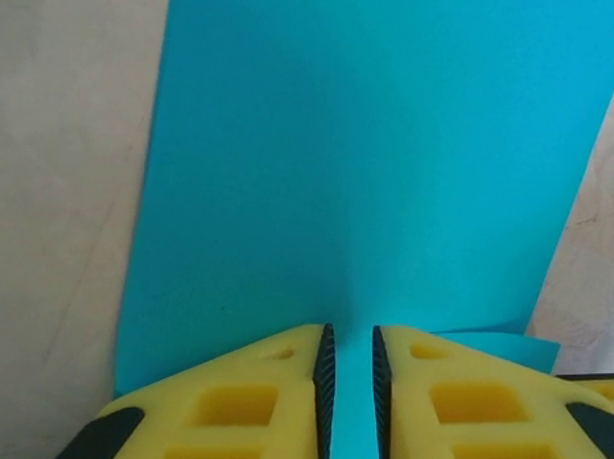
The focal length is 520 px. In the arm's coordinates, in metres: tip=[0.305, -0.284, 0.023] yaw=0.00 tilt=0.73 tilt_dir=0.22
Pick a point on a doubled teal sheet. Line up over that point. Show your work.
Doubled teal sheet: pixel (403, 16)
Where the gripper would land: (338, 342)
Offset right in the picture ≈ 0.013 m
Offset up in the picture ≈ 0.057 m
Picture right, in the arm's axes = (cos(yaw), sin(yaw)) = (cos(0.00), sin(0.00)) = (1.000, 0.000)
Picture up, in the arm's axes = (-sin(yaw), cos(yaw)) = (0.000, 1.000)
Move = offset right × picture right + offset up × picture up = 0.013 × (1.000, 0.000) + 0.057 × (0.000, 1.000) = (0.013, 0.057) m
Goal = tip + move = (0.305, -0.284) + (0.013, 0.057) = (0.318, -0.227) m
Length of the move = √(0.013² + 0.057²) = 0.058 m
Lined up to begin with (within 0.02 m)? 0.058 ≥ 0.02, so no
